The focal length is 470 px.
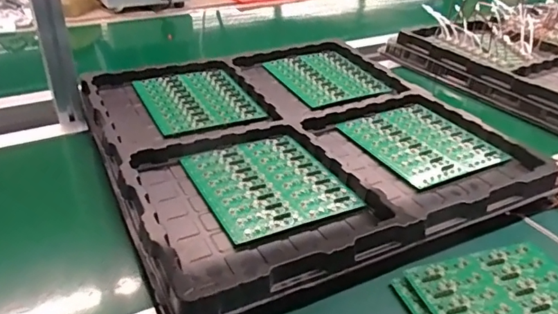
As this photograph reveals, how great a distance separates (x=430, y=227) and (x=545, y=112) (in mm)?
440

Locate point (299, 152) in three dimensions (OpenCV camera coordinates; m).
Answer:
(0.029, -0.006, 0.677)

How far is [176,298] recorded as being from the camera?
42.9 cm

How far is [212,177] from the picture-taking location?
2.012ft

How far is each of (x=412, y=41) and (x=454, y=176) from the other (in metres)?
0.498

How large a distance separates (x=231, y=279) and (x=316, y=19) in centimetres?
148.1

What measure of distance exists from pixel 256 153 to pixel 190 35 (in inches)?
34.52

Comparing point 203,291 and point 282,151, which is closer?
point 203,291

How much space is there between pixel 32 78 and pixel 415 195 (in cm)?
113.3

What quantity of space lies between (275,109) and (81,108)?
1.089 ft

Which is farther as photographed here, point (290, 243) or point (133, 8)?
point (133, 8)

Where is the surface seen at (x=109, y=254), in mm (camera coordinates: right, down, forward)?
(-364, 210, 1005)

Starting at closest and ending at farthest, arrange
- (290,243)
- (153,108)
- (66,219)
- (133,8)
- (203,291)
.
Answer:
(203,291)
(290,243)
(153,108)
(66,219)
(133,8)

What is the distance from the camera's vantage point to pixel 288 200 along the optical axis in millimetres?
575

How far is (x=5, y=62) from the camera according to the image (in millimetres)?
1192

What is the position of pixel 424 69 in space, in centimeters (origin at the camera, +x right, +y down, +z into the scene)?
(31.4, -19.0, 103.1)

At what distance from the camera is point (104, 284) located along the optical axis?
1044 mm

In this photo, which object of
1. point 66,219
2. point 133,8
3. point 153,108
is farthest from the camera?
point 133,8

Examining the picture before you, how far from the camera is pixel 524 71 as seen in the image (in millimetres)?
918

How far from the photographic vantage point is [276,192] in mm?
586

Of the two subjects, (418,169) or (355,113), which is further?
(355,113)

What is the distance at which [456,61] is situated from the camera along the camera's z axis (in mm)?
965

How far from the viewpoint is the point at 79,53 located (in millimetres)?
1342
